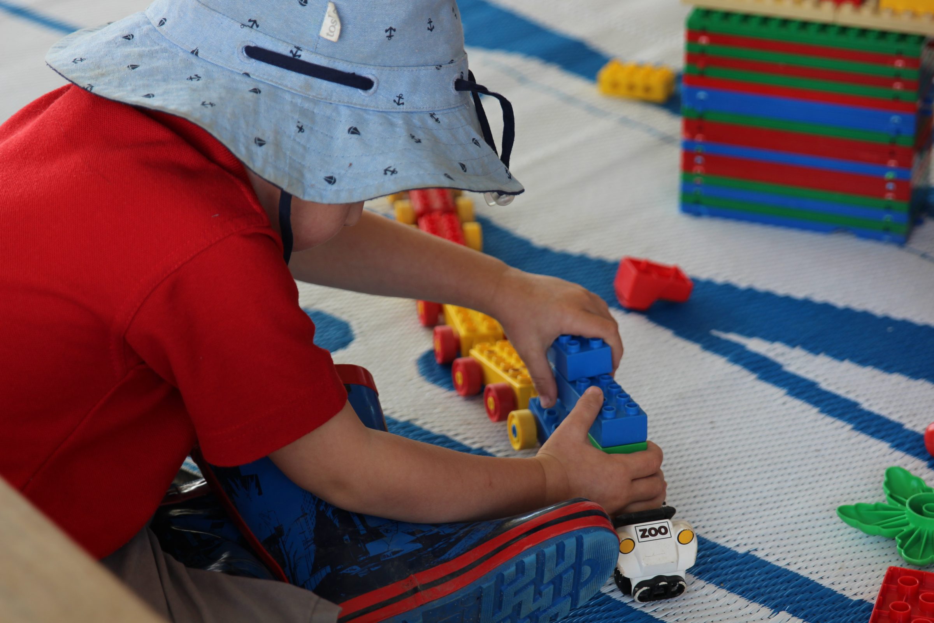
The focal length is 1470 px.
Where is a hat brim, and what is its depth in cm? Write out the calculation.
Position in the image: (285, 122)
Edges: (50, 50), (520, 189)
Apparent size = √((520 − 50)² + (189 − 50)²) = 490 px
Real size ≈ 25.6 cm
Distance from the camera = focal length × real size ÷ apparent size = 1470 × 25.6 ÷ 490 = 76.8 cm
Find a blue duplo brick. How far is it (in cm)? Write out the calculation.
Position in the image: (612, 412)
Edges: (555, 373), (646, 438)
Apparent size = √((646 − 555)² + (438 − 373)²) = 112 px
Real size ≈ 6.9 cm
Distance from the camera = focal length × real size ÷ apparent size = 1470 × 6.9 ÷ 112 = 90.6 cm
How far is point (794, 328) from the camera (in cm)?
112.3
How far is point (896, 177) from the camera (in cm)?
118.3
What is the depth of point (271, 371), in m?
0.750
